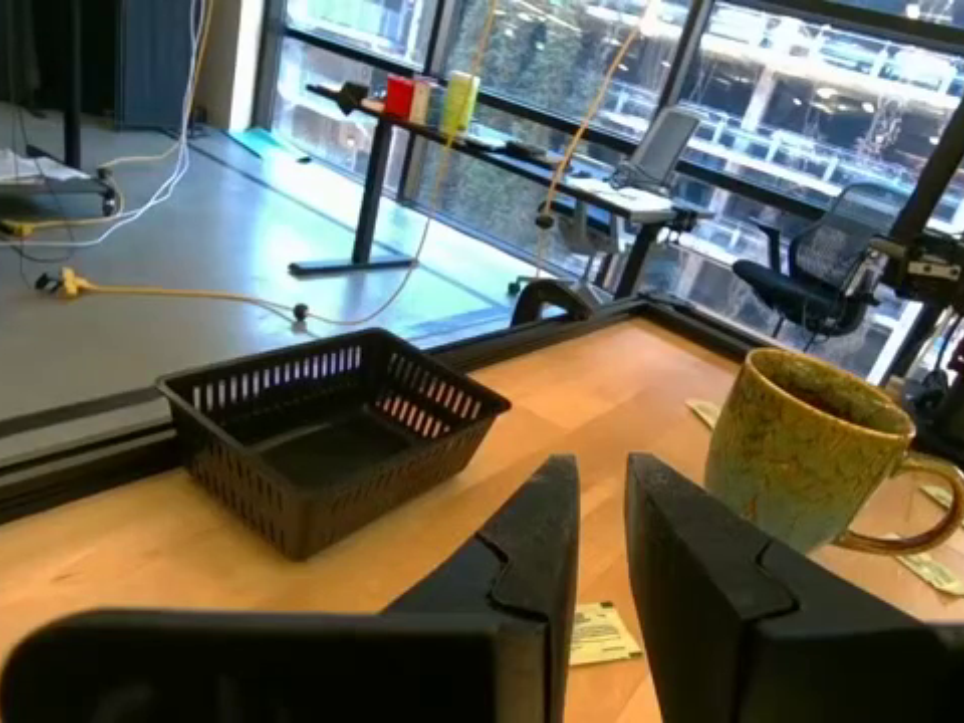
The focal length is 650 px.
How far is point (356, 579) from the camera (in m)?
0.302
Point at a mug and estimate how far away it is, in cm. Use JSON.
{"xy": [812, 434], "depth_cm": 34.9}
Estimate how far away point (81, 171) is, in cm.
296.9
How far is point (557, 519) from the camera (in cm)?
7.8
